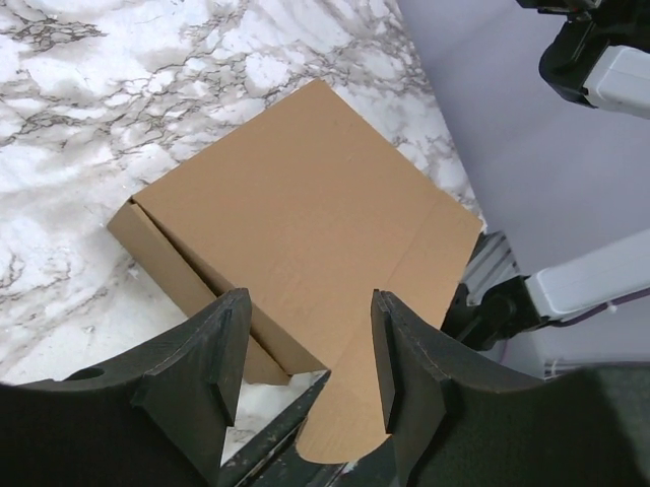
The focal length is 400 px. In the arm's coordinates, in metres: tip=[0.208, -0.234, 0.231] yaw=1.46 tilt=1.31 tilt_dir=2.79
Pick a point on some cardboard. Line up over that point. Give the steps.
Cardboard: at (301, 210)
Spot straight below the gripper: (129, 344)
Error right in the image ≈ 0.091 m
Error up in the image ≈ 0.108 m
Image right, in the arm's axes = (cos(yaw), sin(yaw)) = (cos(1.46), sin(1.46)) = (0.111, 0.994)
Image up, in the arm's axes = (-sin(yaw), cos(yaw)) = (-0.994, 0.111)
Move = error right × image right + error up × image up = 0.091 × (0.111, 0.994) + 0.108 × (-0.994, 0.111) = (-0.097, 0.102) m
Target = tip + move = (0.208, -0.234) + (-0.097, 0.102) = (0.111, -0.132) m
Length of the move = √((-0.097)² + 0.102²) = 0.141 m
Lined up already (within 0.02 m)? 0.141 ≥ 0.02, so no
